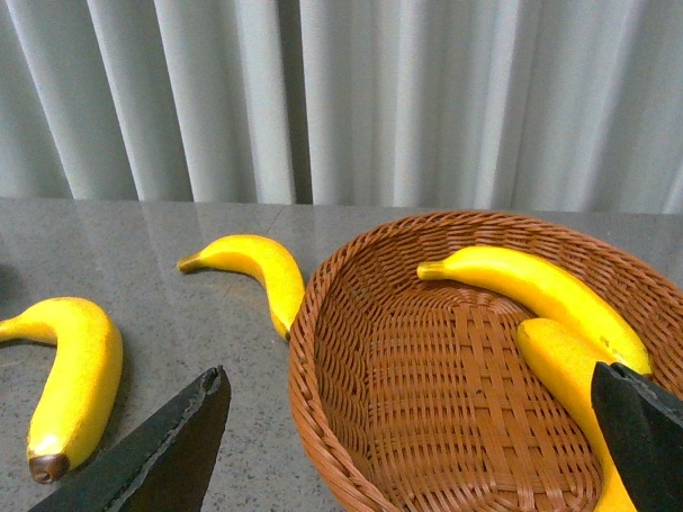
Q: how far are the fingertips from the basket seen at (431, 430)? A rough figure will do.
Roughly 0.02 meters
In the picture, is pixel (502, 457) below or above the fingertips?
Below
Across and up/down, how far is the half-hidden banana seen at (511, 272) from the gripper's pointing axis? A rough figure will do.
0.12 meters right, 0.12 meters down
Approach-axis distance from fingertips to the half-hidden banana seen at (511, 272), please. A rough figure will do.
Roughly 0.25 meters
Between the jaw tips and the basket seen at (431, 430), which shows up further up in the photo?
The jaw tips
